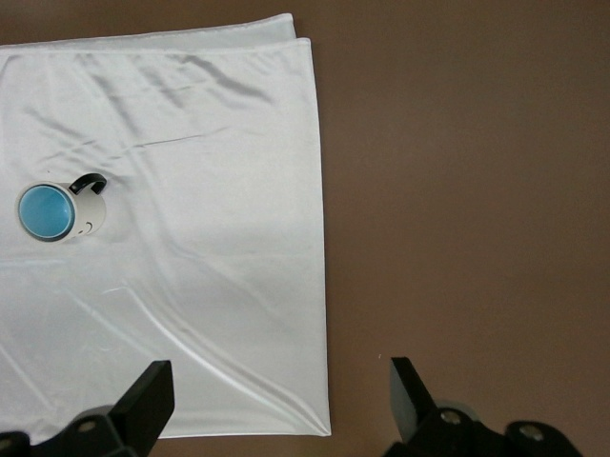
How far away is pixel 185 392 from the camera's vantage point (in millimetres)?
668

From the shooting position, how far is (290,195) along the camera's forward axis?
0.612 meters

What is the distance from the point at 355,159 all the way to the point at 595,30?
40.9 centimetres

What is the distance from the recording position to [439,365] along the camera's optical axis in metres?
0.646

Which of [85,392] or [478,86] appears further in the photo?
[85,392]

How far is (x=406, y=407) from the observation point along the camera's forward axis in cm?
12.5

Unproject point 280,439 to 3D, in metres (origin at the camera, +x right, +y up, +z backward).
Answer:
(-0.049, -0.386, -0.674)

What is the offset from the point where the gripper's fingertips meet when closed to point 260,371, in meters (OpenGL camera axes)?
(-0.072, -0.194, -0.494)

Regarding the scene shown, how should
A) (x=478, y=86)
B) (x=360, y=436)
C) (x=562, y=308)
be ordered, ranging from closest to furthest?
(x=478, y=86) → (x=562, y=308) → (x=360, y=436)

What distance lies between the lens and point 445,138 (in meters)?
0.591

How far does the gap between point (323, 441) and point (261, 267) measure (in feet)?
1.136

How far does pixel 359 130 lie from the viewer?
1.949ft

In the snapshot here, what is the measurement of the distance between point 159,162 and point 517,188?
1.934ft

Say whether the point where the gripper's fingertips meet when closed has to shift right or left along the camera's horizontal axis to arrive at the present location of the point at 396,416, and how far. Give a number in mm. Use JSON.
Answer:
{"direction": "right", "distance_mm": 45}

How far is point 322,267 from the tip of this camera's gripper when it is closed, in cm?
46.6

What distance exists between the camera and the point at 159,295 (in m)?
0.645

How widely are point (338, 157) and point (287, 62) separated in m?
0.170

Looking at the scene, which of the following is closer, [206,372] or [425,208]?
[425,208]

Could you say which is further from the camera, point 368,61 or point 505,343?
point 505,343

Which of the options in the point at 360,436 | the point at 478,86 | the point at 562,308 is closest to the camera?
the point at 478,86

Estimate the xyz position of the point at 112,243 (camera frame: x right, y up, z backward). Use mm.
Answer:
(-336, -23, -634)

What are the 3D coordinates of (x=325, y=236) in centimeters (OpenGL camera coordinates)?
(3.1, -1.1, -62.1)

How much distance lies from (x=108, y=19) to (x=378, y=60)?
435 millimetres

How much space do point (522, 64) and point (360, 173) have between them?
0.991 feet

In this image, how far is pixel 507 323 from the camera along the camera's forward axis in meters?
0.631

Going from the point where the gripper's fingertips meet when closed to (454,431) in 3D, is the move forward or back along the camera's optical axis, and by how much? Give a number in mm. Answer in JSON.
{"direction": "back", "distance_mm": 66}

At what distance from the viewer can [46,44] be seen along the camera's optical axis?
59.0cm
